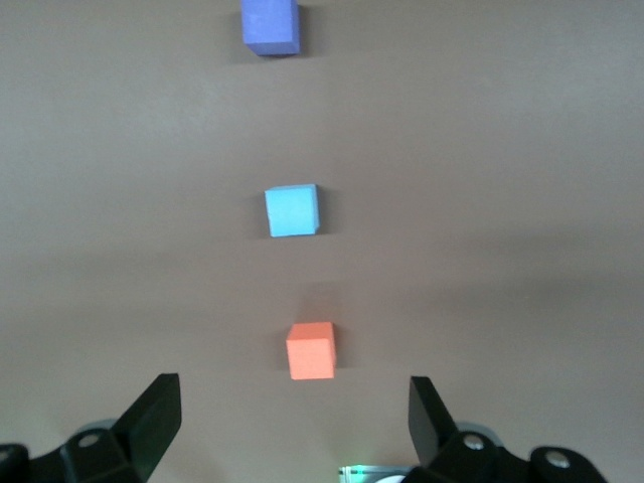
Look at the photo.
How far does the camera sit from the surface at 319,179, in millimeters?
556mm
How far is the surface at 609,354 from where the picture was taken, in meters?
0.586m
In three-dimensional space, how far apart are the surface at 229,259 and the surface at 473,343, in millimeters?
396mm
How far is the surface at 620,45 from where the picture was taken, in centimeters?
48.6cm
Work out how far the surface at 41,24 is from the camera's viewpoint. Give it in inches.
20.9in
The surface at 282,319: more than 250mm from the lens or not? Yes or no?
yes
